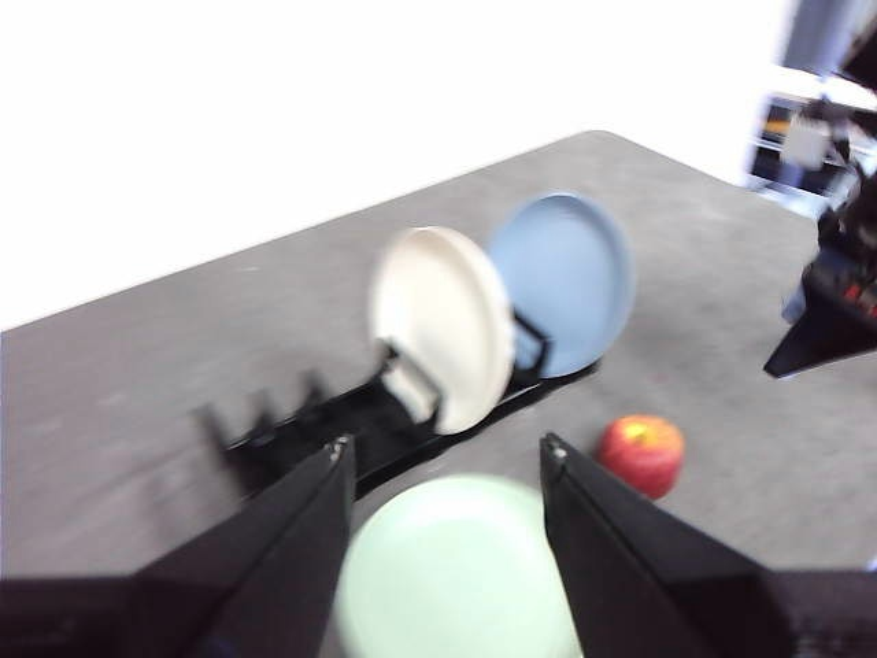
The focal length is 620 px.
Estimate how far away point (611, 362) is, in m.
0.710
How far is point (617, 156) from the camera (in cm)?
109.7
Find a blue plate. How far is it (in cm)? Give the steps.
Pixel: (562, 257)
Edge pixels: (537, 200), (603, 352)
Span in the image = sqrt((603 - 537)^2 + (352 - 200)^2) = 166 px
Physical span ≈ 18.3 cm
Distance = focal length * physical span / span in the image = 620 * 18.3 / 166 = 68.3 cm
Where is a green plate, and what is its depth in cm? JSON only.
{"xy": [448, 575], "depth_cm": 51.5}
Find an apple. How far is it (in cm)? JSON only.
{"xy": [640, 446], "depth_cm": 54.3}
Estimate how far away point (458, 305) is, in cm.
59.9
